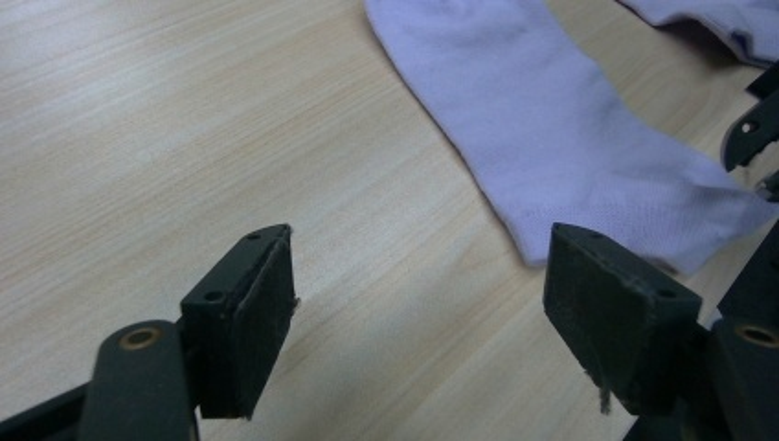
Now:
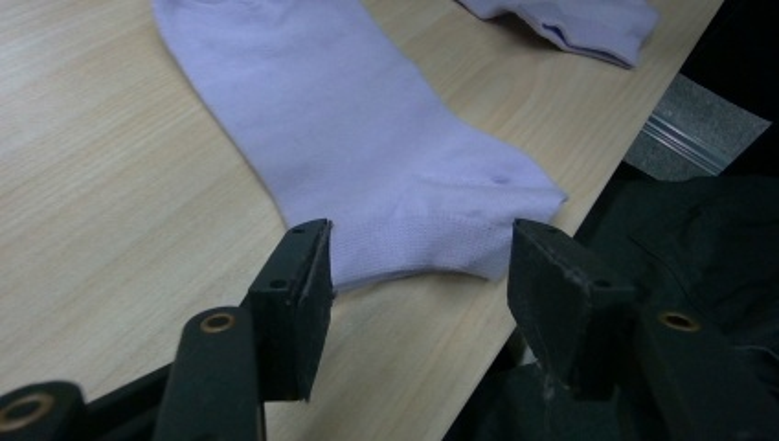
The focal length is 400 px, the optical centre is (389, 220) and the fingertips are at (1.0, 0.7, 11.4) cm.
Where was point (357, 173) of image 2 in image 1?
[547, 159]
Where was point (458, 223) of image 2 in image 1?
[655, 214]
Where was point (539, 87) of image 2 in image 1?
[715, 96]
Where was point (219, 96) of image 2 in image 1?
[419, 77]
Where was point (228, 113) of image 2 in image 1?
[428, 92]
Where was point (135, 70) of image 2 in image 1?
[342, 48]
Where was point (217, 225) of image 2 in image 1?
[423, 191]
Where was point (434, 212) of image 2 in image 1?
[631, 202]
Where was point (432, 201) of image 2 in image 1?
[626, 192]
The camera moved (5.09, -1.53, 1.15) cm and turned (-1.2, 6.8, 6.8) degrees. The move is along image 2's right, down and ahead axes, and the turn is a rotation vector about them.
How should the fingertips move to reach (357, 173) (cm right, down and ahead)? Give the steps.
Match in image 1: (547, 159)
Lens distortion: small
With the camera's turn undone = (547, 159) rotated by (1.2, -6.8, -6.8) degrees = (487, 138)
Shift in x = 487 - 357 = 130 px
Pixels from centre = 487 - 389 = 98 px
Depth = (focal length × move right - pixels from centre × move ahead) / shift = (400 × 5.09 - 98 × 1.15) / 130 = (2036 - 112.7) / 130 = 1923.3 / 130 = 14.8 cm
Right of the camera = (x - centre x) × depth / focal length = (357 - 389) × 14.8 / 400 = -1.2 cm
Down from the camera = (y - centre y) × depth / focal length = (173 - 220) × 14.8 / 400 = -1.7 cm
From the fingertips = (right, down, depth) - fingertips = (-1.2, -1.7, 14.8) - (1.0, 0.7, 11.4) = (-2.2, -2.4, 3.4) cm
Between the fingers? no
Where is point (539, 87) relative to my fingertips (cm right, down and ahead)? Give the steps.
Match in image 1: (715, 96)
Lens distortion: small
With the camera's turn undone = (715, 96) rotated by (1.2, -6.8, -6.8) degrees = (629, 65)
Shift in x = 629 - 539 = 90 px
Pixels from centre = 629 - 389 = 240 px
Depth = (focal length × move right - pixels from centre × move ahead) / shift = (400 × 5.09 - 240 × 1.15) / 90 = (2036 - 276) / 90 = 1760 / 90 = 19.6 cm
Right of the camera = (x - centre x) × depth / focal length = (539 - 389) × 19.6 / 400 = 7.3 cm
Down from the camera = (y - centre y) × depth / focal length = (87 - 220) × 19.6 / 400 = -6.5 cm
From the fingertips = (right, down, depth) - fingertips = (7.3, -6.5, 19.6) - (1.0, 0.7, 11.4) = (6.3, -7.2, 8.2) cm
Between the fingers? no
